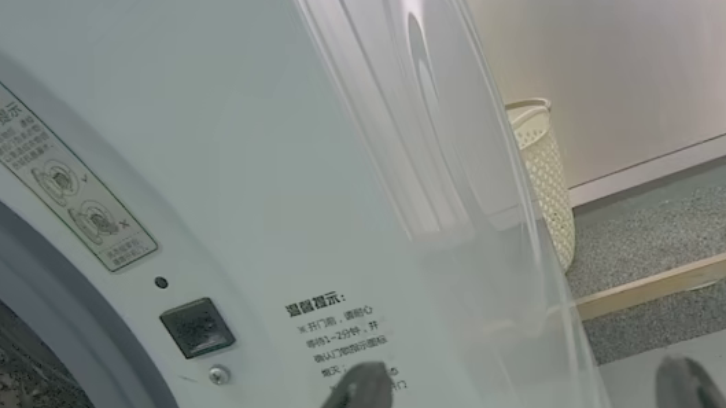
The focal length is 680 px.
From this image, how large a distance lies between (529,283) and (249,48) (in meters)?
0.289

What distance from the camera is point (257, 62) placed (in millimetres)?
227

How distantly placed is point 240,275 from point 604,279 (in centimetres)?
78.4

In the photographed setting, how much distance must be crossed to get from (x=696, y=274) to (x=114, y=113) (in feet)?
2.686

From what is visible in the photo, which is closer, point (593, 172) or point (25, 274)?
point (25, 274)

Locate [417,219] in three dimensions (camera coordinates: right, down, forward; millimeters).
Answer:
(20, 6, 259)

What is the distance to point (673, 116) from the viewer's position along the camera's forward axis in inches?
44.75

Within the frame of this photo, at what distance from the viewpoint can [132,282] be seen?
0.948ft

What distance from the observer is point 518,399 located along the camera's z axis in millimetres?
312

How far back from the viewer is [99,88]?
242mm

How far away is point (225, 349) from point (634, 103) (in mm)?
1030

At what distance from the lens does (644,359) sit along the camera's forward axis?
2.975 ft

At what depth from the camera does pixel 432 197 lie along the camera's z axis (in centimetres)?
29.0

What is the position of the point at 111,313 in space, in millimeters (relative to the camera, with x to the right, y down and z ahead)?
(-99, 46, 299)

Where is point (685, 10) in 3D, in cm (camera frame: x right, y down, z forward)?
(52.5, -32.6, 108.0)

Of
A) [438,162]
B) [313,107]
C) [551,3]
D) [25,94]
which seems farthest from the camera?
[551,3]

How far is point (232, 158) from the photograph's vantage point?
24.0 cm

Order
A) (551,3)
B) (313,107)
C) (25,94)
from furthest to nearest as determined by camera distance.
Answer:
(551,3) → (25,94) → (313,107)

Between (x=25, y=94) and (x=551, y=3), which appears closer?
(x=25, y=94)

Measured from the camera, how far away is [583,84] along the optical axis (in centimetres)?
115.5

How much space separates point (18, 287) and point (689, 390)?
0.274 metres

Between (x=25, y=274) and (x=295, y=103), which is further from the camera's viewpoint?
(x=25, y=274)
